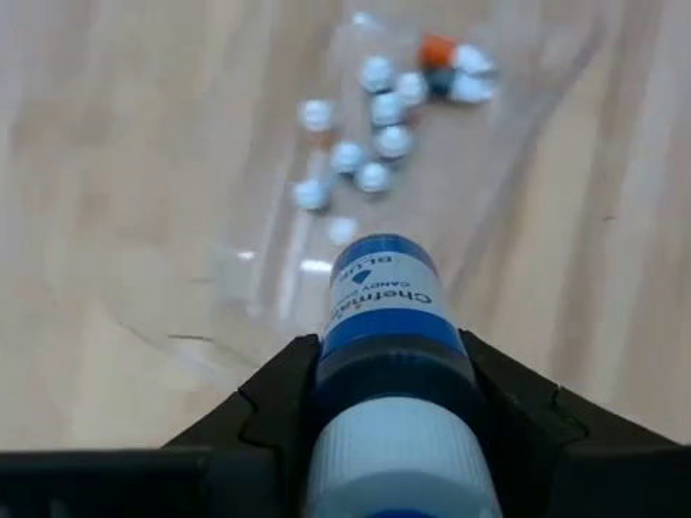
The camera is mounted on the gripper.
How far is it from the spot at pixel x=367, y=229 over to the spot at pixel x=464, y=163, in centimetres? roughly 7.9 cm
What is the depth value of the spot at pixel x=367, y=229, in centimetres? Around 32.2 cm.
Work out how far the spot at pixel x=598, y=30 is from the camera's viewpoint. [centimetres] About 31.1 cm from the camera.
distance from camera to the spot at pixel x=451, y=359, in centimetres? 7.7 cm from the camera.
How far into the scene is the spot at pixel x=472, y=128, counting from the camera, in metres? 0.317 m, roughly.
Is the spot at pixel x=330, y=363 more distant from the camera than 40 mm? Yes
